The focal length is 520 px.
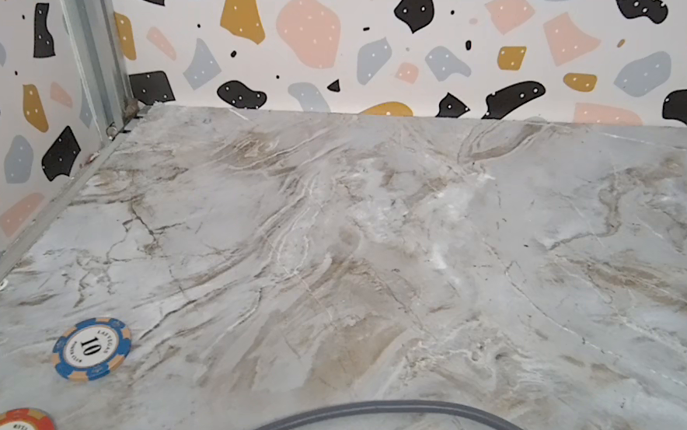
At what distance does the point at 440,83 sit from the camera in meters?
0.51

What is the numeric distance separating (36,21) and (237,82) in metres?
0.18

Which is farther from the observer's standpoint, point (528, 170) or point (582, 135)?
point (582, 135)

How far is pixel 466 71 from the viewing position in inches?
19.62

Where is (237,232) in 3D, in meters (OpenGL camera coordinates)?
(-0.073, -0.012, -0.344)

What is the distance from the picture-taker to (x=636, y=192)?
0.39m

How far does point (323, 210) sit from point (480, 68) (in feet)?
0.72

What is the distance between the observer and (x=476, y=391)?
0.813 ft

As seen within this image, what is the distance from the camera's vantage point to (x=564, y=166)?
1.366ft

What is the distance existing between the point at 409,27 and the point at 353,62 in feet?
0.18

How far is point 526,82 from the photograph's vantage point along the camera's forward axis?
1.637 ft

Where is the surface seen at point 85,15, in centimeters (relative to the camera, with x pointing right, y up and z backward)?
(-23.7, 16.8, -46.5)

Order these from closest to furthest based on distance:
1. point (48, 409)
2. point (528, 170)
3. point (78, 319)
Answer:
point (48, 409) → point (78, 319) → point (528, 170)

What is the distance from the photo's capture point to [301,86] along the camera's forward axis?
0.52 meters

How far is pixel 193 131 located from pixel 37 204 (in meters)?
0.15

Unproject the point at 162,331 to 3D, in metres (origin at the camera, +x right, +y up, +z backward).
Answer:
(-0.100, -0.060, -0.270)

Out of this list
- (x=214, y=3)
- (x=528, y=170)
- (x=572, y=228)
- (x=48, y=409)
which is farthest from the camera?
(x=214, y=3)

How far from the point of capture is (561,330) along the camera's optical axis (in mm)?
282

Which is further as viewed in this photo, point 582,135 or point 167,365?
point 582,135

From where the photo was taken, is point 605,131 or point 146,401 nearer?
point 146,401

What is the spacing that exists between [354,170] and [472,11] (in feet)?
0.56

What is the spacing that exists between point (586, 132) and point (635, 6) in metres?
0.10

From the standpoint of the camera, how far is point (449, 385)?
0.821ft
